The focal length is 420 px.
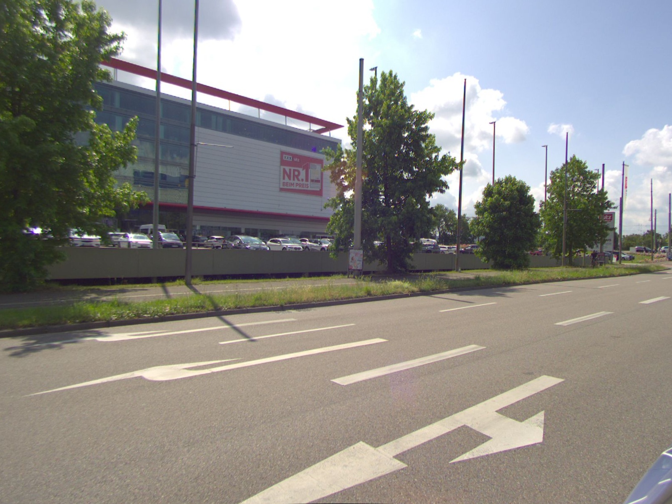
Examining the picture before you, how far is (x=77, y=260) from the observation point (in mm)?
17486

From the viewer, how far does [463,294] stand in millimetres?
14454

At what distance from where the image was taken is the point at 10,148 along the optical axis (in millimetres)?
10532

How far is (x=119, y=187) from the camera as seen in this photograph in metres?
14.4

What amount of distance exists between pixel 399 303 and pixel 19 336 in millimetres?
8769

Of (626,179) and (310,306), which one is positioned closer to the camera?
(310,306)

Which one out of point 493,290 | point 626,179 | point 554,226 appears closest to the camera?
point 493,290

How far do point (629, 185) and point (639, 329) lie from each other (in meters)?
48.3

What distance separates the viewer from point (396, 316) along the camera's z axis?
9562 mm

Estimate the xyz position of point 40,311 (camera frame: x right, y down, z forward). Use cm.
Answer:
(-576, 111, 823)

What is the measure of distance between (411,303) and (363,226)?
987 centimetres

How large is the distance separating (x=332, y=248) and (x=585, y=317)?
1367cm

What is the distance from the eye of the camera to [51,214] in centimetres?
1257

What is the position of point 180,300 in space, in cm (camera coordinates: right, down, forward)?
(-376, 113, 1017)

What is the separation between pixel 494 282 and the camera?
1796cm

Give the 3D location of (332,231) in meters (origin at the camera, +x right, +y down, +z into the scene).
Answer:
(-0.20, -1.10, 22.99)

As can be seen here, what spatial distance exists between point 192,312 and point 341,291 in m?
4.71

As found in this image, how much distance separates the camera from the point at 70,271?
17.3m

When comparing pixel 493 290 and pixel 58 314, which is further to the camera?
pixel 493 290

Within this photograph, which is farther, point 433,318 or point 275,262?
point 275,262

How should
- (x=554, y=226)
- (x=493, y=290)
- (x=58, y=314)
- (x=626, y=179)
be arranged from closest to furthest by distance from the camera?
(x=58, y=314) < (x=493, y=290) < (x=554, y=226) < (x=626, y=179)

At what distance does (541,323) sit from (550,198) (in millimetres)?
37040

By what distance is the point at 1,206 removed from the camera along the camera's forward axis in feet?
37.5
